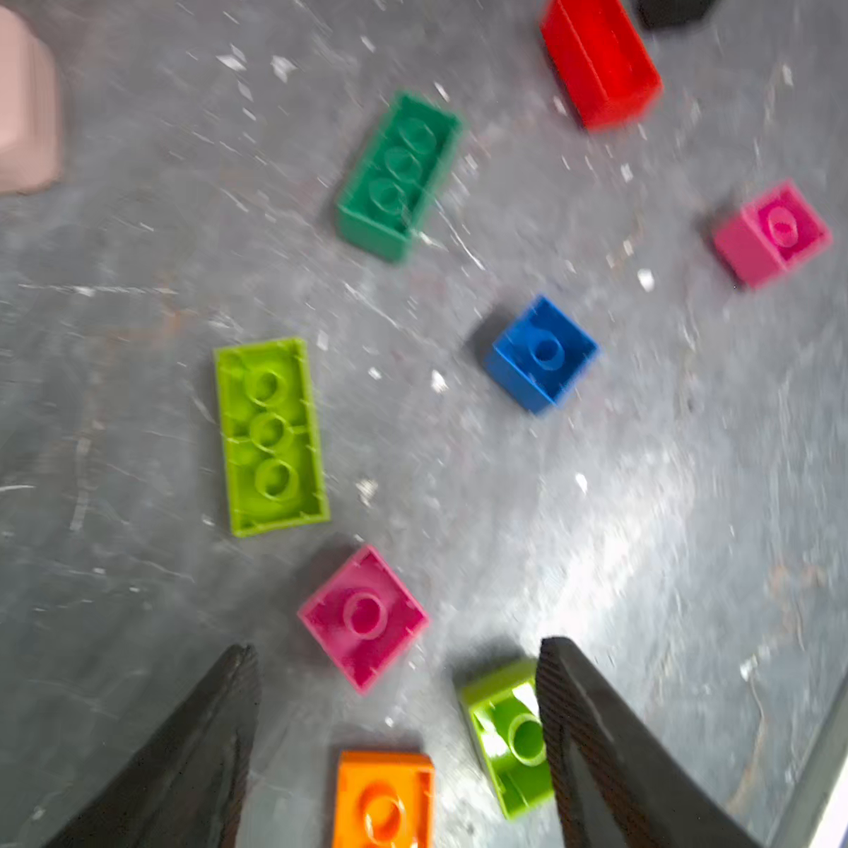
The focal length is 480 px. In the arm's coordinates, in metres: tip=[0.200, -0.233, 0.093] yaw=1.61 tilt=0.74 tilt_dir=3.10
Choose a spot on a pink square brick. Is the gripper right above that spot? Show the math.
Pink square brick: at (365, 620)
Going straight down, the gripper lands at: (386, 623)
Offset right in the picture ≈ -0.007 m
Offset up in the picture ≈ 0.001 m
Picture right, in the arm's axes = (cos(yaw), sin(yaw)) = (cos(1.61), sin(1.61)) = (-0.039, 0.999)
Picture up, in the arm's axes = (-sin(yaw), cos(yaw)) = (-0.999, -0.039)
Move = offset right · picture right + offset up · picture up = -0.007 · (-0.039, 0.999) + 0.001 · (-0.999, -0.039) = (-0.001, -0.007) m
Target = tip + move = (0.200, -0.233) + (-0.001, -0.007) = (0.199, -0.240) m
Distance to move = √((-0.001)² + (-0.007)²) = 0.007 m
Lined up (within 0.02 m)? 0.007 < 0.02, so yes
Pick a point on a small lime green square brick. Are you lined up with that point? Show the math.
Small lime green square brick: at (502, 696)
Going straight down, the gripper lands at: (386, 623)
Offset right in the picture ≈ 0.037 m
Offset up in the picture ≈ -0.021 m
Picture right, in the arm's axes = (cos(yaw), sin(yaw)) = (cos(1.61), sin(1.61)) = (-0.039, 0.999)
Picture up, in the arm's axes = (-sin(yaw), cos(yaw)) = (-0.999, -0.039)
Move = offset right · picture right + offset up · picture up = 0.037 · (-0.039, 0.999) + (-0.021) · (-0.999, -0.039) = (0.020, 0.038) m
Target = tip + move = (0.200, -0.233) + (0.020, 0.038) = (0.220, -0.195) m
Distance to move = √(0.020² + 0.038²) = 0.043 m
Lined up (within 0.02 m)? 0.043 ≥ 0.02, so no
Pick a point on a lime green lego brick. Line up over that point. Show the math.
Lime green lego brick: at (271, 437)
Going straight down, the gripper lands at: (386, 623)
Offset right in the picture ≈ -0.042 m
Offset up in the picture ≈ 0.060 m
Picture right, in the arm's axes = (cos(yaw), sin(yaw)) = (cos(1.61), sin(1.61)) = (-0.039, 0.999)
Picture up, in the arm's axes = (-sin(yaw), cos(yaw)) = (-0.999, -0.039)
Move = offset right · picture right + offset up · picture up = -0.042 · (-0.039, 0.999) + 0.060 · (-0.999, -0.039) = (-0.058, -0.044) m
Target = tip + move = (0.200, -0.233) + (-0.058, -0.044) = (0.142, -0.277) m
Distance to move = √((-0.058)² + (-0.044)²) = 0.073 m
Lined up to begin with (within 0.02 m)? 0.073 ≥ 0.02, so no
